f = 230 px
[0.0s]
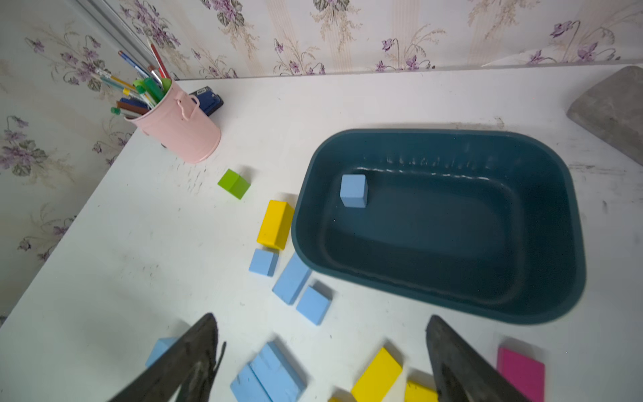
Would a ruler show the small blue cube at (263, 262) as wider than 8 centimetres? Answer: No
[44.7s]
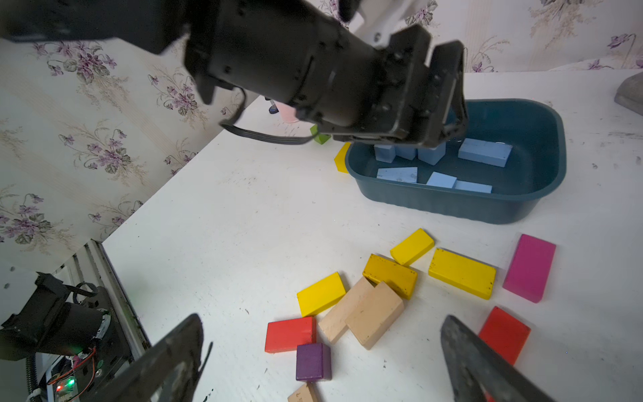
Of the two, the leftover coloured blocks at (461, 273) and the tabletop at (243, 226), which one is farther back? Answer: The tabletop is the more distant one.
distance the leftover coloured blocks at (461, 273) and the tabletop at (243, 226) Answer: It comes to 35.0 centimetres.
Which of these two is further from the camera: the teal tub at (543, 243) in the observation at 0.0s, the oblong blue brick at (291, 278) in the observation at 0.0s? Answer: The oblong blue brick is deeper.
